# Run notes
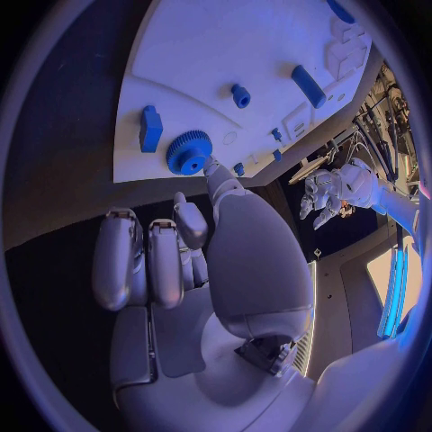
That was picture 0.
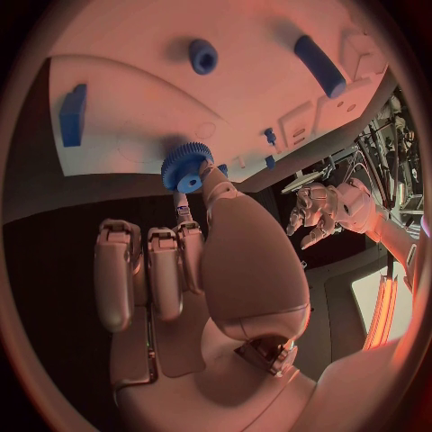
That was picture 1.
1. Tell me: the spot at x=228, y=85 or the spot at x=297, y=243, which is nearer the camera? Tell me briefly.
The spot at x=228, y=85 is in front.
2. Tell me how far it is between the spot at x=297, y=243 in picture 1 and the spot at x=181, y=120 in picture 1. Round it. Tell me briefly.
I get 3.18 m.
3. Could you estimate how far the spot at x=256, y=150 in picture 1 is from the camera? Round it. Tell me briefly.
Depth: 0.20 m.
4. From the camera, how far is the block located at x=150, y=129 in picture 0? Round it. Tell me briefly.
0.07 m or so.
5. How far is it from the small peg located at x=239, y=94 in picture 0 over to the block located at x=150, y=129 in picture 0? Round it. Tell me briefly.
Roughly 0.08 m.
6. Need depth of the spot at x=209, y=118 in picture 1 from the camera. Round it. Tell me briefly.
The spot at x=209, y=118 in picture 1 sits about 0.11 m away.
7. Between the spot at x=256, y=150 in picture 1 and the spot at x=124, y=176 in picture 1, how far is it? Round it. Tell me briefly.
That's roughly 0.22 m.
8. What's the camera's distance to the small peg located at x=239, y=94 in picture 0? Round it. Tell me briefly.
That's 0.08 m.
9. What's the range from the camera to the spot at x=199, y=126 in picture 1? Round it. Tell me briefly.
0.11 m.
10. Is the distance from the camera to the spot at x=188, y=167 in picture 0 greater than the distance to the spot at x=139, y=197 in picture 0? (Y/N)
N
